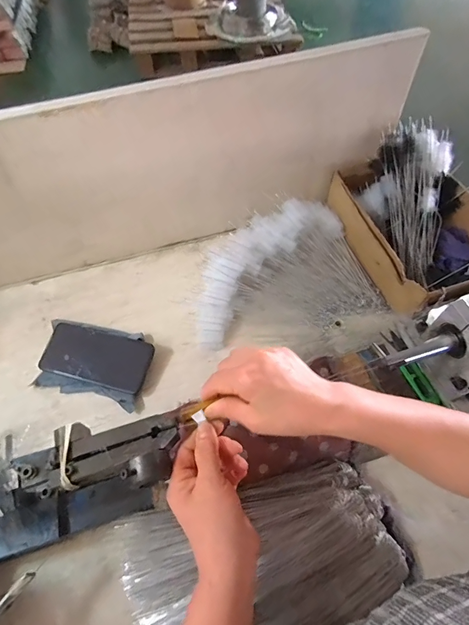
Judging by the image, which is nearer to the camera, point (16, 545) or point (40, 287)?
point (16, 545)

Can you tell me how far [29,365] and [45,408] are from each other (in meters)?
0.081

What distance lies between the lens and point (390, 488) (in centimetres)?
45.5

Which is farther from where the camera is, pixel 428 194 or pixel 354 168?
pixel 354 168

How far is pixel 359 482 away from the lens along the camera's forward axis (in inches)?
17.30

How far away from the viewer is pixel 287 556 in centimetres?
39.4

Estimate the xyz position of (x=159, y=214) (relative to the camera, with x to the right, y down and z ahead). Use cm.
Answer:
(-12.0, -15.7, 58.1)

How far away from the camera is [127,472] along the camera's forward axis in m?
0.317

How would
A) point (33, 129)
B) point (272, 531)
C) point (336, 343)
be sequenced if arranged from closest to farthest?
1. point (272, 531)
2. point (33, 129)
3. point (336, 343)

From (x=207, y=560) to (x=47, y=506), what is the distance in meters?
0.228

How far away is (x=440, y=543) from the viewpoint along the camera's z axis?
0.422m

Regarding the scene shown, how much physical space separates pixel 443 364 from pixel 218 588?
0.339m

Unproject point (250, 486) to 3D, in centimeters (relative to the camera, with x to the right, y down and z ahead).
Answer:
(1.8, 20.1, 42.0)

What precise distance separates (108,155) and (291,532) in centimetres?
51.6

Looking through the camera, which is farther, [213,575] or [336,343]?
[336,343]

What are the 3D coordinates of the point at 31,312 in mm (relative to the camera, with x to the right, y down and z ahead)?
(-339, 0, 607)

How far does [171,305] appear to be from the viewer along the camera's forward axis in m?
0.589

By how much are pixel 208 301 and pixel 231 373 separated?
0.260 meters

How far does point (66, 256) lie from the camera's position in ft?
2.075

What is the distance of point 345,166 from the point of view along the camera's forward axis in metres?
0.643

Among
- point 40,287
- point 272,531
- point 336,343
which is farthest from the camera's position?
point 40,287

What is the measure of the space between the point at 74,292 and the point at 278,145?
0.424 meters

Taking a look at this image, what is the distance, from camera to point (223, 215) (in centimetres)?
61.4
